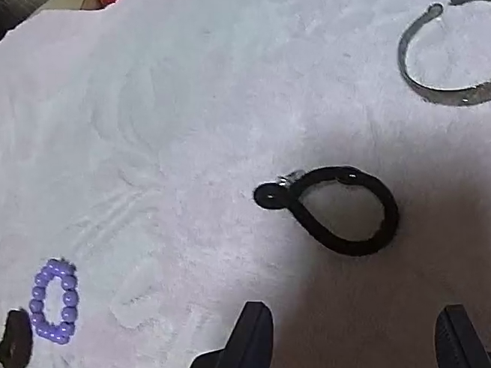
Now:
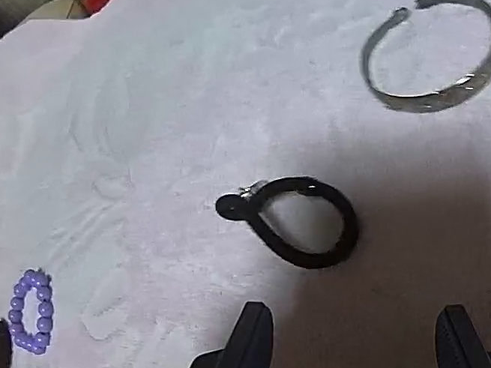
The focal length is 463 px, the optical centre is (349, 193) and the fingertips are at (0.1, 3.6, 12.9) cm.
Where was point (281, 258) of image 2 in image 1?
[324, 245]
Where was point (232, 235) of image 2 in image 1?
[270, 224]
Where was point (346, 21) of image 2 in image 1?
[380, 16]
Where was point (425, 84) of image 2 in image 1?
[462, 78]
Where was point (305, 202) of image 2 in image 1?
[345, 191]
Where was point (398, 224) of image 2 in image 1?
[436, 214]
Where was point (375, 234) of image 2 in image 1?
[413, 224]
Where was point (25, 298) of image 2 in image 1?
[47, 288]
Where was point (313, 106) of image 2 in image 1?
[350, 98]
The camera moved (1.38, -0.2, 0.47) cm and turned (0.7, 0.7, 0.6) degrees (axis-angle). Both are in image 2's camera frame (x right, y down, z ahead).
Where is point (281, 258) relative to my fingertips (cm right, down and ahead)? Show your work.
Same point in image 1: (324, 245)
Lens distortion: small
With the camera's turn undone = (324, 245) rotated by (-0.7, -0.7, -0.6) degrees = (319, 251)
Disparity in x = 319 - 281 = 38 px
Pixels from centre = 319 - 349 = -30 px
Depth = (focal length * move right - pixels from centre * move ahead) / disparity = (463 * 1.38 - (-30) * 0.47) / 38 = (638.94 - (-14.1)) / 38 = 653.04 / 38 = 17.2 cm
Right of the camera = (x - centre x) * depth / focal length = (281 - 349) * 17.2 / 463 = -2.5 cm
Down from the camera = (y - centre y) * depth / focal length = (258 - 193) * 17.2 / 463 = 2.4 cm
Offset = (right, down, depth) - fingertips = (-2.5, 2.4, 17.2) - (0.1, 3.6, 12.9) = (-2.6, -1.2, 4.3) cm
Between the fingers? no
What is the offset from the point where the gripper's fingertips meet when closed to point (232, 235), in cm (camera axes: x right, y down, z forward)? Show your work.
Same point in image 1: (270, 224)
Lens distortion: too large to triangulate
Estimated depth ~ 19.3 cm
Right of the camera = (x - centre x) * depth / focal length = (232 - 349) * 19.3 / 463 = -4.9 cm
Down from the camera = (y - centre y) * depth / focal length = (235 - 193) * 19.3 / 463 = 1.8 cm
Offset = (right, down, depth) - fingertips = (-4.9, 1.8, 19.3) - (0.1, 3.6, 12.9) = (-5.0, -1.8, 6.4) cm
Between the fingers? no
